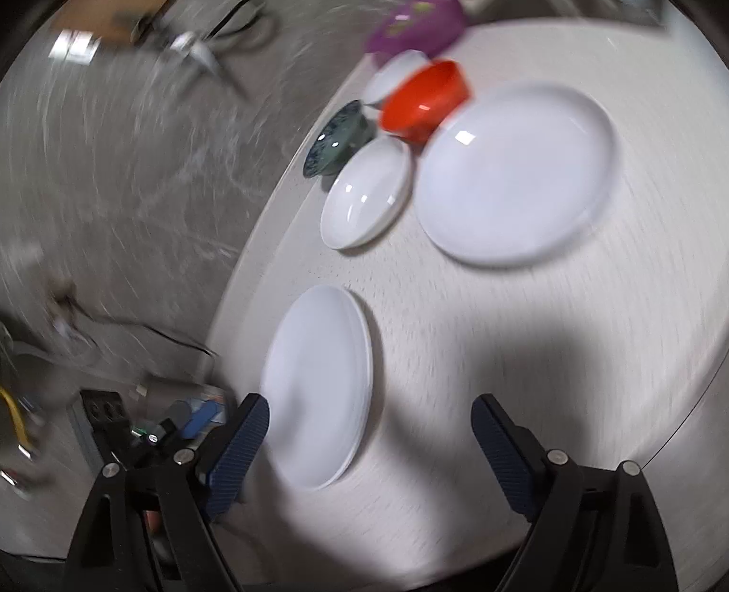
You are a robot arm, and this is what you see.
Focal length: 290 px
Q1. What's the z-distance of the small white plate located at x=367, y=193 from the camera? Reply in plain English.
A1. Around 15.3 in.

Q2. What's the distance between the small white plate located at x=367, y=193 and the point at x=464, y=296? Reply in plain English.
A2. Just about 9.0 in.

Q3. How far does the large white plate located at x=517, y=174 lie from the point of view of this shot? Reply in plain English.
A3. 8.5 in or so.

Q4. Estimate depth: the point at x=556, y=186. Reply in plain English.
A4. That's 7.3 in.

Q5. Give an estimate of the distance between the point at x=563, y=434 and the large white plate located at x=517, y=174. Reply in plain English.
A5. Roughly 8.4 in.

